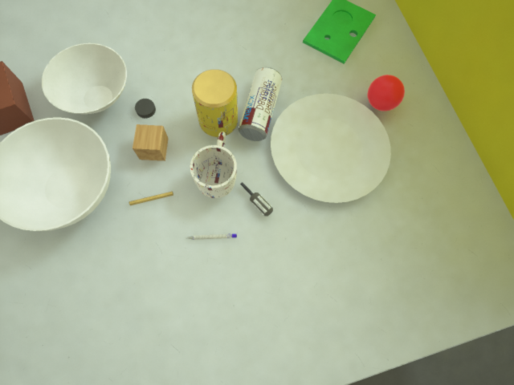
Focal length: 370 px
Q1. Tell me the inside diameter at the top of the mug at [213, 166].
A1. 2.7 inches

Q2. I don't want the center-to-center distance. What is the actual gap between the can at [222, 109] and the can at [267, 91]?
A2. 0.3 inches

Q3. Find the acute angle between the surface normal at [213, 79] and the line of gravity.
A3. 0°

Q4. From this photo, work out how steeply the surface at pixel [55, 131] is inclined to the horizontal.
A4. 67°

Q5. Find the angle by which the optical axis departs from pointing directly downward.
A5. 19°

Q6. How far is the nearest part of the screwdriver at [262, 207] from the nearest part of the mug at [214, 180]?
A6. 0.4 inches

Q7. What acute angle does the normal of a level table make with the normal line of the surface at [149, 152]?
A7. 88°

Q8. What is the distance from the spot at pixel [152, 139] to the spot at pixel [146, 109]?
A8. 3.6 inches

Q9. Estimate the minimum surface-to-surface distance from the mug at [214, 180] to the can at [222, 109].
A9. 0.4 inches

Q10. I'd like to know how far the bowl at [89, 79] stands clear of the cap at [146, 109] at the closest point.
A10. 1.3 inches

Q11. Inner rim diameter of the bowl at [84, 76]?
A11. 5.6 inches

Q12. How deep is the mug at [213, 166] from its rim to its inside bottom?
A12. 2.5 inches

